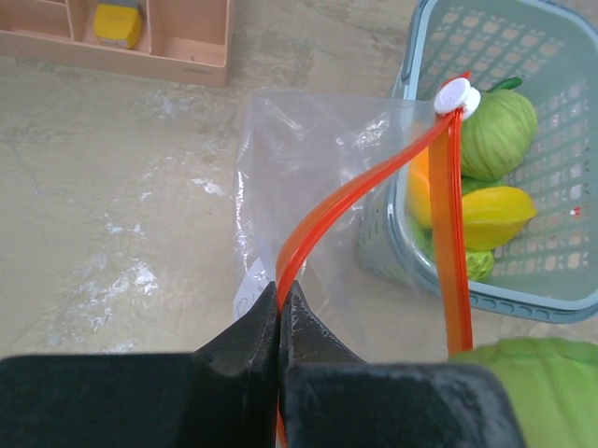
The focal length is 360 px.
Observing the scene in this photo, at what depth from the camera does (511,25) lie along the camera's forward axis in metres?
0.351

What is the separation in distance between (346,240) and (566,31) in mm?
300

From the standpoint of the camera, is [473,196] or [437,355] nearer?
[473,196]

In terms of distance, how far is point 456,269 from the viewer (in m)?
0.160

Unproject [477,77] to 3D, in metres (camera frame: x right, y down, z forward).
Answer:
(0.202, -0.174, 0.417)

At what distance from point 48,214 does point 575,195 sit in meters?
0.527

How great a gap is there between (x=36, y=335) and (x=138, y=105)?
26.9 centimetres

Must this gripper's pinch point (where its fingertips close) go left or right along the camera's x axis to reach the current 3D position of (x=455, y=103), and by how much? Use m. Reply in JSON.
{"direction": "right", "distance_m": 0.067}

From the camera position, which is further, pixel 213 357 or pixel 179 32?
pixel 179 32

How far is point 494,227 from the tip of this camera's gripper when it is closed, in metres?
0.273

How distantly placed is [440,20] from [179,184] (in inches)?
12.56

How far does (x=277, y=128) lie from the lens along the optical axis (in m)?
0.469

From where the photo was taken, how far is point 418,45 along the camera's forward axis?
0.306m

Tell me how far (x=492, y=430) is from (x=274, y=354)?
6.0cm

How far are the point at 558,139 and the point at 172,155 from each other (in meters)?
0.419

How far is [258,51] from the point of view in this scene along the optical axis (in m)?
0.470

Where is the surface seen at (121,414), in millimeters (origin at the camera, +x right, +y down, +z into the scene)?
(-15, 15, 30)

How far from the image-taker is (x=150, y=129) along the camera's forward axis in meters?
0.422

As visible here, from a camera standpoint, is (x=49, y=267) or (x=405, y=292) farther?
(x=405, y=292)

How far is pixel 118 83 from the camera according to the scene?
427 mm

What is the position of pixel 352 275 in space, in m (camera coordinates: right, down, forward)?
(0.057, 0.057, 0.426)

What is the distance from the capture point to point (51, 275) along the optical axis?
0.370 m

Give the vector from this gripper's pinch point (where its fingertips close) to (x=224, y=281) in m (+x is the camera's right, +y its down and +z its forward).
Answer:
(-0.079, 0.035, 0.251)

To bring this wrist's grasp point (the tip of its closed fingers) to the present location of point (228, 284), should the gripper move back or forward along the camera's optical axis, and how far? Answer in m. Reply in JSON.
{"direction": "forward", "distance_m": 0.251}

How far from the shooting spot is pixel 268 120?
18.01 inches

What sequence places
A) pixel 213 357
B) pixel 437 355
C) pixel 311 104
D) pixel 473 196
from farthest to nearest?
pixel 311 104 → pixel 437 355 → pixel 473 196 → pixel 213 357

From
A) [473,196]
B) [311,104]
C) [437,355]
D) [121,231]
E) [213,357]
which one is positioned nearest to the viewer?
[213,357]
